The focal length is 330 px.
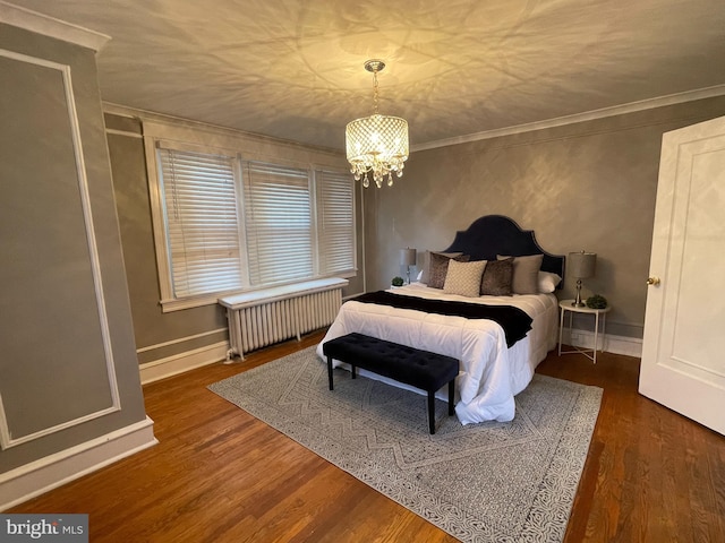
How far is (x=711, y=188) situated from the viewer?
7.20 feet

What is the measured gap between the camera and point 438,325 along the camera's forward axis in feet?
8.63

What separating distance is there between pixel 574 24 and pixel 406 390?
8.84ft

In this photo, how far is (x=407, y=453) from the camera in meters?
2.09

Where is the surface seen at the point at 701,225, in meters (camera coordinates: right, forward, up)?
(2.29, 2.26, 0.31)

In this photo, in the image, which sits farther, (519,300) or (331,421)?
(519,300)

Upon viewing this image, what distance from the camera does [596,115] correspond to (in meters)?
3.32

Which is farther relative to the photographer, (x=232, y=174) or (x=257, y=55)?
(x=232, y=174)

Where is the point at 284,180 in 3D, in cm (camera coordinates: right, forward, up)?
(-96, 413, 113)

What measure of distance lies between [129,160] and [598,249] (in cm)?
462

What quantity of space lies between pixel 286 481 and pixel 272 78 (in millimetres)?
2627

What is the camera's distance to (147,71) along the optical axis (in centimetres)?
225

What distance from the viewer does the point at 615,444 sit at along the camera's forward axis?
213 centimetres

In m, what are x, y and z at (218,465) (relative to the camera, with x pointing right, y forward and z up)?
(-0.89, 2.05, -1.19)

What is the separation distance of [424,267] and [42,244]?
348cm

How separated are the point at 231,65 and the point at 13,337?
199 cm

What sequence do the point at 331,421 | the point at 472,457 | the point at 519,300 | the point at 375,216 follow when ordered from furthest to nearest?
1. the point at 375,216
2. the point at 519,300
3. the point at 331,421
4. the point at 472,457

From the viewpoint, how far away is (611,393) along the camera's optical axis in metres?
2.74

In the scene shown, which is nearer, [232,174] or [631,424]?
[631,424]

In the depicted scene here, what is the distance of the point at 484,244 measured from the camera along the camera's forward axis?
418 cm

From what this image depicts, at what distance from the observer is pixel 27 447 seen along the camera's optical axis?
1.82 metres

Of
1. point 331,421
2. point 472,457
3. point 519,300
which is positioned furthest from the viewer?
point 519,300

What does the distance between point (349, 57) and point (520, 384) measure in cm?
272
